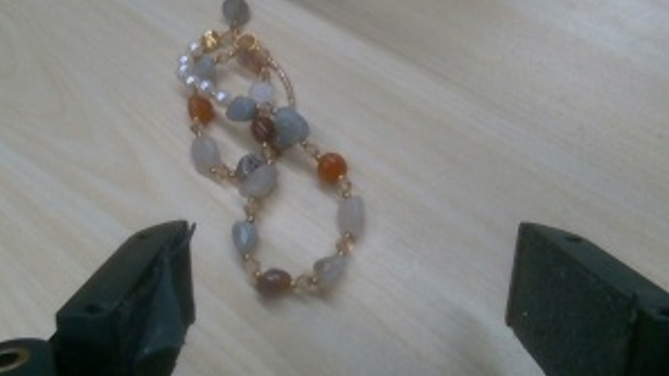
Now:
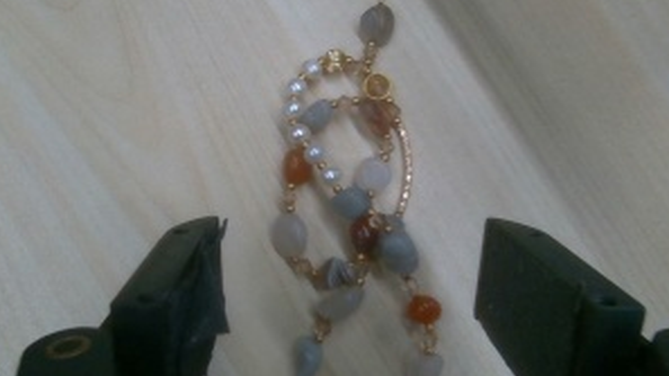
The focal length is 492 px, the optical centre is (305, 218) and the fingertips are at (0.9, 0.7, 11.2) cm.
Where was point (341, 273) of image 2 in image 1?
[252, 161]
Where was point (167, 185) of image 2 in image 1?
[104, 159]
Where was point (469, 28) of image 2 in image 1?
out of view
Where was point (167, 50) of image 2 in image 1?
[85, 74]
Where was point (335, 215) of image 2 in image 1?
[238, 130]
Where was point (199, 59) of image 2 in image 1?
[109, 71]
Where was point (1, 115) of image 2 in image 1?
out of view
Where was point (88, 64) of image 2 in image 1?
[27, 102]
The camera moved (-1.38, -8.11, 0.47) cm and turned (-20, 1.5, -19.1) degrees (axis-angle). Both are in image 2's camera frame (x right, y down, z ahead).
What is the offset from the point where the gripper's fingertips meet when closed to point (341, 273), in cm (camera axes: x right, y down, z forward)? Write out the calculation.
Match in image 1: (252, 161)
Lens distortion: small
With the camera's turn undone = (252, 161) rotated by (20, -1.5, 19.1) degrees = (287, -45)
Shift in y = -45 − 273 = -318 px
Pixels from centre = -45 − 218 = -263 px
Depth = (focal length × move down − pixels from centre × move ahead) ÷ shift = (492 × (-8.11) − (-263) × 0.47) ÷ (-318) = (-3990.12 − (-123.61)) ÷ (-318) = -3866.51 ÷ (-318) = 12.2 cm
Right of the camera = (x − centre x) × depth ÷ focal length = (341 − 305) × 12.2 ÷ 492 = 0.9 cm
Down from the camera = (y − centre y) × depth ÷ focal length = (273 − 218) × 12.2 ÷ 492 = 1.4 cm
From the fingertips = (right, down, depth) − fingertips = (0.9, 1.4, 12.2) − (0.9, 0.7, 11.2) = (0.0, 0.7, 1.0) cm
If I closed now, would that point be between the fingertips? maybe
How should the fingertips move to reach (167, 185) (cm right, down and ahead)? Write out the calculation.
Match in image 1: (104, 159)
Lens distortion: small
With the camera's turn undone = (104, 159) rotated by (20, -1.5, 19.1) degrees = (126, -109)
Shift in y = -109 − 185 = -294 px
Pixels from centre = -109 − 218 = -327 px
Depth = (focal length × move down − pixels from centre × move ahead) ÷ shift = (492 × (-8.11) − (-327) × 0.47) ÷ (-294) = (-3990.12 − (-153.69)) ÷ (-294) = -3836.43 ÷ (-294) = 13.0 cm
Right of the camera = (x − centre x) × depth ÷ focal length = (167 − 305) × 13.0 ÷ 492 = -3.6 cm
Down from the camera = (y − centre y) × depth ÷ focal length = (185 − 218) × 13.0 ÷ 492 = -0.9 cm
From the fingertips = (right, down, depth) − fingertips = (-3.6, -0.9, 13.0) − (0.9, 0.7, 11.2) = (-4.5, -1.6, 1.8) cm
If I closed now, would that point be between the fingertips? no
